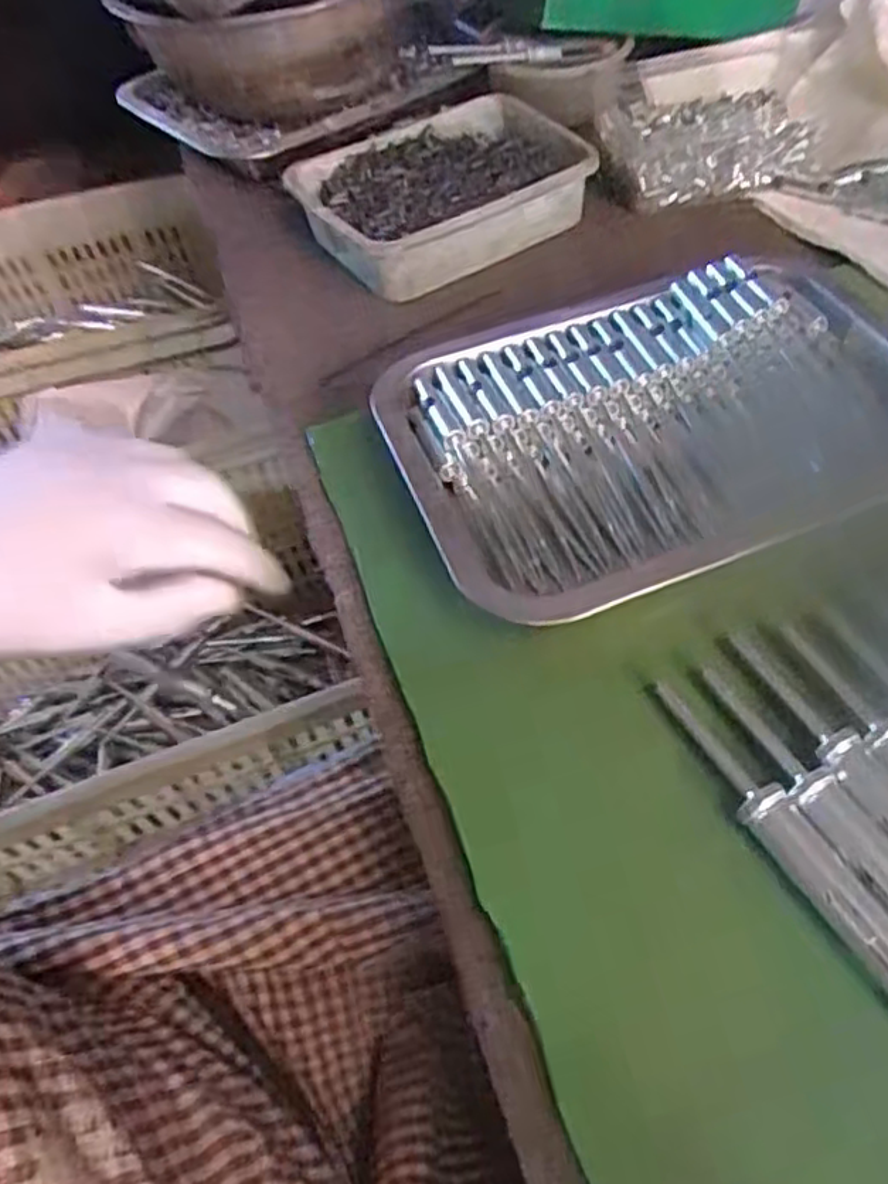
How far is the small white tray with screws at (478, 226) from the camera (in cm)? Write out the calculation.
Opposite edges: (318, 244), (592, 146)
True span ≈ 19.2 cm
Span in the image = √((592 − 318)² + (244 − 146)²) = 291 px
Focal length ≈ 860 px
Depth = focal length × true span / span in the image = 860 × 19.2 / 291 = 56.7 cm
